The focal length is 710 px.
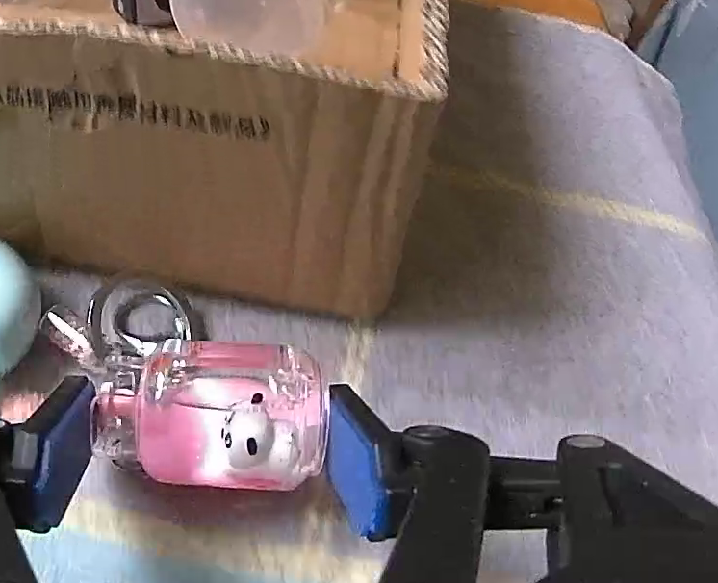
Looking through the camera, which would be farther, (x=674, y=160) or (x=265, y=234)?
(x=674, y=160)

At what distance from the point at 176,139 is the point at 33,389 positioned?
0.073 metres

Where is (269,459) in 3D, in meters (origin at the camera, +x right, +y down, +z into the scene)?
(-0.015, 0.030, 0.127)

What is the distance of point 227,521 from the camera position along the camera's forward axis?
0.522 ft

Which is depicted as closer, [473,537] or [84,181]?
[473,537]

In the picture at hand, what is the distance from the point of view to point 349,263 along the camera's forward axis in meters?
0.180

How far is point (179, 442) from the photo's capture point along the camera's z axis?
0.411 feet

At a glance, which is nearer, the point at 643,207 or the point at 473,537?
the point at 473,537

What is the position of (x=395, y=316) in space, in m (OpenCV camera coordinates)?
(0.011, 0.007, 0.210)

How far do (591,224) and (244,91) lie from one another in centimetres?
15.6

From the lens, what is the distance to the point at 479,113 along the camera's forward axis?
29.1 cm

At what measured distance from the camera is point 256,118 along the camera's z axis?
15.2 centimetres

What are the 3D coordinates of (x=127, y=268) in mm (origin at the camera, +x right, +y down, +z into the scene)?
(-63, -6, 189)

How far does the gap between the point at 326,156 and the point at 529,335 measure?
0.305 feet

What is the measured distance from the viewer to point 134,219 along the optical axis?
17.5 cm

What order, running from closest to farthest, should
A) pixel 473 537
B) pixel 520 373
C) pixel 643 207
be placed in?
pixel 473 537 < pixel 520 373 < pixel 643 207

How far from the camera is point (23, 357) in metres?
0.173

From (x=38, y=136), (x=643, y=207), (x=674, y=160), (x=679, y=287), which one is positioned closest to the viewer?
(x=38, y=136)

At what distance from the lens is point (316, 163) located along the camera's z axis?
0.159 meters

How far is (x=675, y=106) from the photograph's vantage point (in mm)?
368

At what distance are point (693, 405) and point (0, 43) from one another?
8.56 inches

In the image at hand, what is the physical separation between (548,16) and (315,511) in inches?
12.23

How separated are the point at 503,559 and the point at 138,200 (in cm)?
12.6
